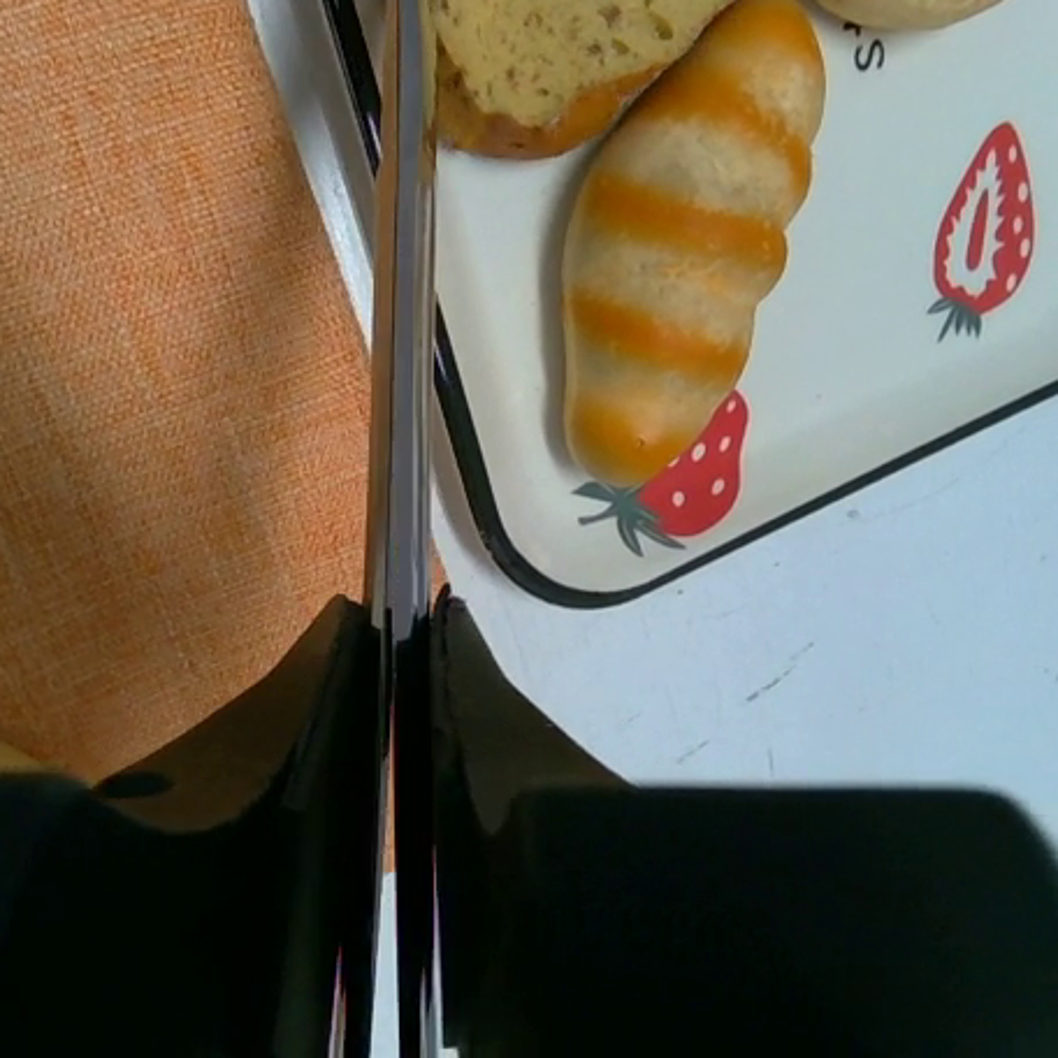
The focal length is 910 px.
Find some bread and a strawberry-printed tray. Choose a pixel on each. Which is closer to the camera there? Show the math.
Bread: pixel (692, 198), depth ≈ 21.8 cm
Strawberry-printed tray: pixel (970, 233), depth ≈ 30.0 cm
Compare the depths: 21.8 < 30.0
Closer: bread
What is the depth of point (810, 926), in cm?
3.1
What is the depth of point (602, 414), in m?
0.240
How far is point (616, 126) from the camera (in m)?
0.234
